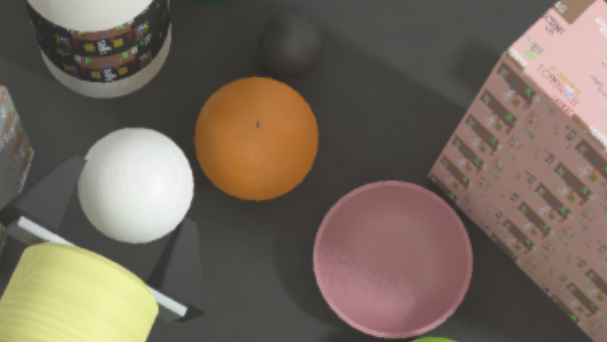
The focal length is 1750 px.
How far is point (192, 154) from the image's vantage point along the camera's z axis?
114.0 cm

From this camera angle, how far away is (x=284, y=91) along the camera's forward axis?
1.09m

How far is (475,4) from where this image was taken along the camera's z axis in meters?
1.17

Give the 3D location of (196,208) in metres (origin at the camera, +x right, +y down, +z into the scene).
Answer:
(-0.069, 0.025, 1.133)

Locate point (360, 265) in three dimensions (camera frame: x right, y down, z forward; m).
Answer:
(0.037, 0.060, 1.128)

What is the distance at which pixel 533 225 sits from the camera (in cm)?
103.9

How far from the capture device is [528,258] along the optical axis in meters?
1.10

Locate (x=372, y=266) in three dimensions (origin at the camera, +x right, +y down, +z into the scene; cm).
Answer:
(4.4, 6.1, 112.8)

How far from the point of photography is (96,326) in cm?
93.4

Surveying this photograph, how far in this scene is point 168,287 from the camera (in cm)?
98.2

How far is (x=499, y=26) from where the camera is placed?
3.838 ft

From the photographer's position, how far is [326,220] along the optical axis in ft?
3.64
